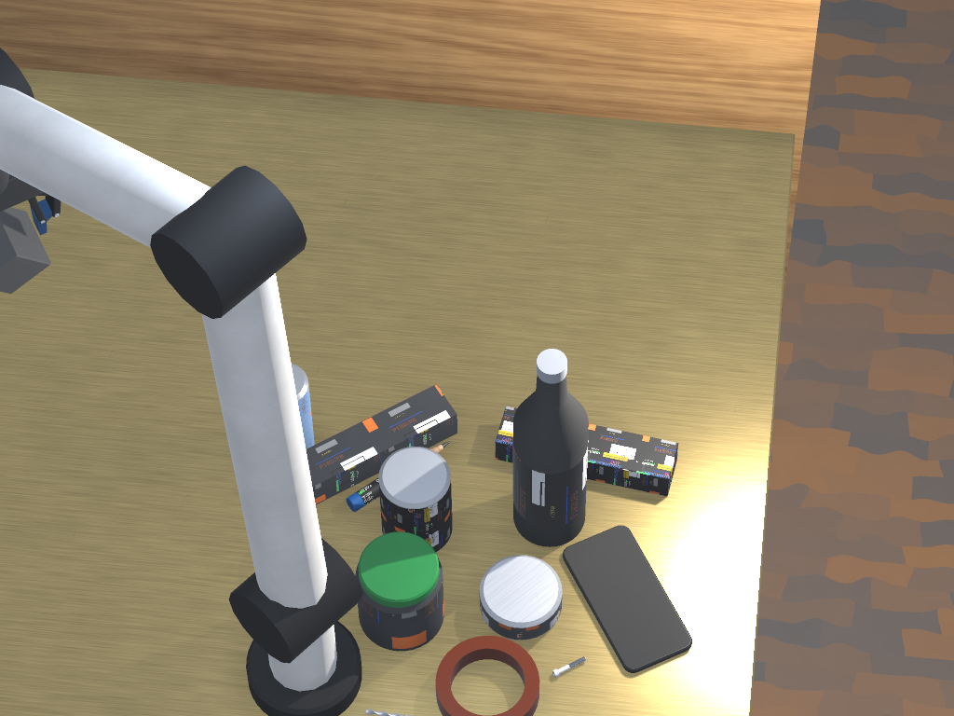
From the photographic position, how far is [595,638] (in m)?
3.404

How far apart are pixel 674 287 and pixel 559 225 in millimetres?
151

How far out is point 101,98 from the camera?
148.99 inches

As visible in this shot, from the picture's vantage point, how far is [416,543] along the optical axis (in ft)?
10.974

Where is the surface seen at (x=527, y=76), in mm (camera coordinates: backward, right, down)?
(-3715, 57, -315)

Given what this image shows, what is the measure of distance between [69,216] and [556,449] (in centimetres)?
70.9

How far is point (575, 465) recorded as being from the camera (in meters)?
3.340

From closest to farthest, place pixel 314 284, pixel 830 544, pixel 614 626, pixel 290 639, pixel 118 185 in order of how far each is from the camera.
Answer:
pixel 118 185, pixel 290 639, pixel 614 626, pixel 314 284, pixel 830 544

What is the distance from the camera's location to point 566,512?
340.9 cm

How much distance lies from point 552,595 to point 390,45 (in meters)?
0.687

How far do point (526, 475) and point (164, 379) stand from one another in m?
0.458

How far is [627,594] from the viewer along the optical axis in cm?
342.2

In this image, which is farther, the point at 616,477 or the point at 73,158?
the point at 616,477

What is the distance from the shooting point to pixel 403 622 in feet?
10.954

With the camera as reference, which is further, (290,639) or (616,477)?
(616,477)

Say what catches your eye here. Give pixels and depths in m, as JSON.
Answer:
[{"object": "can", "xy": [416, 495], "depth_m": 3.370}, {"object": "phone", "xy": [627, 598], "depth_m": 3.419}]

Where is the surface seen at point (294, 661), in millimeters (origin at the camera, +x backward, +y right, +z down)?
(-3281, -181, 301)

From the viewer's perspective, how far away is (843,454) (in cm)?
425.9
